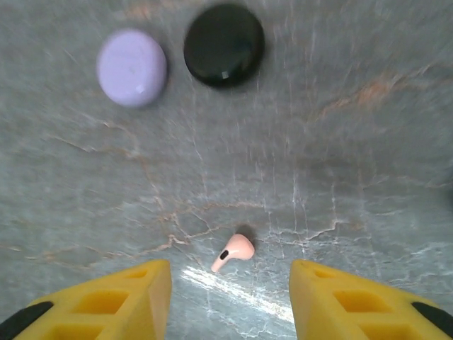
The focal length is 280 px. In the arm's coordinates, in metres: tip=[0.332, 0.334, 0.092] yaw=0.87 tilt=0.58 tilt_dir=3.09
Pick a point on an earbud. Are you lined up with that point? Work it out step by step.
Earbud: at (239, 248)
Going straight down, the gripper lands at: (277, 227)
Gap right in the image ~ -0.020 m
Gap up in the image ~ -0.012 m
Image right, in the arm's axes = (cos(yaw), sin(yaw)) = (cos(0.87), sin(0.87)) = (0.645, 0.764)
Image up, in the arm's axes = (-sin(yaw), cos(yaw)) = (-0.764, 0.645)
Move = gap right * image right + gap up * image up = -0.020 * (0.645, 0.764) + (-0.012) * (-0.764, 0.645) = (-0.004, -0.023) m
New position = tip + move = (0.332, 0.334) + (-0.004, -0.023) = (0.328, 0.311) m
Length of the move = sqrt((-0.004)**2 + (-0.023)**2) = 0.023 m
Lined up (within 0.02 m)? 0.023 >= 0.02, so no
